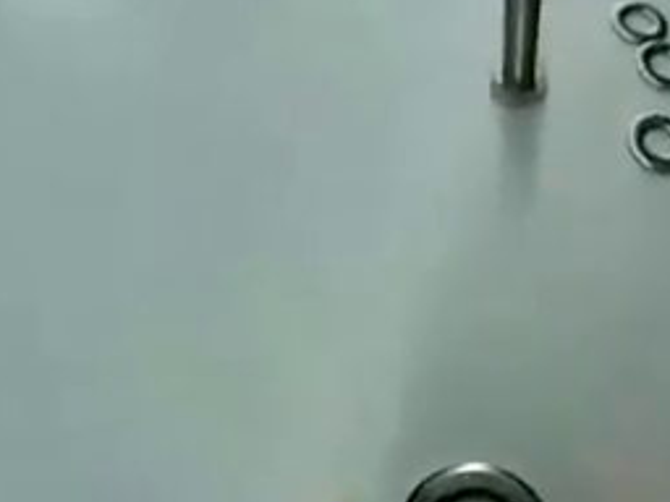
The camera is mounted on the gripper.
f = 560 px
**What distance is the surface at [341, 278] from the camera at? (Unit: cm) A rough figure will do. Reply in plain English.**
The distance from the camera to the surface at [341, 278] is 15 centimetres.

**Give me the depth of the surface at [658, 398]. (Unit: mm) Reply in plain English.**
From the lens, the surface at [658, 398] is about 117 millimetres away.

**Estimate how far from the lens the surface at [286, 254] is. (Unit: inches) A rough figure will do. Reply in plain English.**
From where the picture was taken, the surface at [286, 254] is about 6 inches away.

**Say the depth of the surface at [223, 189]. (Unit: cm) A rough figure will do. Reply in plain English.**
Seen from the camera, the surface at [223, 189] lies at a depth of 17 centimetres.

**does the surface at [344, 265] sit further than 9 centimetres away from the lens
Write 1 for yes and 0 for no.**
1

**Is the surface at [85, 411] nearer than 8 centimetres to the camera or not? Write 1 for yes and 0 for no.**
0

